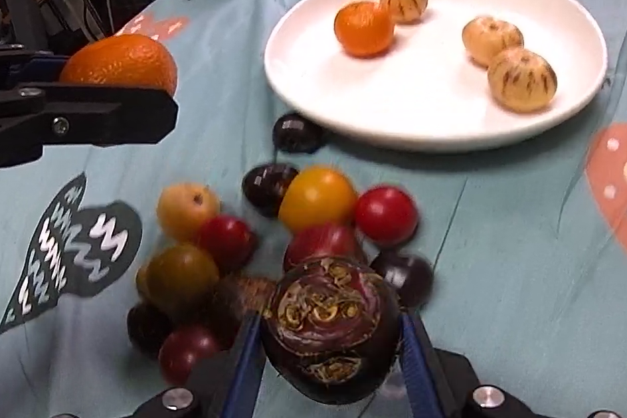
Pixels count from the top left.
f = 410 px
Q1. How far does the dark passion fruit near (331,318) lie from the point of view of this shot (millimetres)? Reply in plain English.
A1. 108 mm from the camera.

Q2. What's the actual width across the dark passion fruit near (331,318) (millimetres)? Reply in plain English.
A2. It's about 39 mm across.

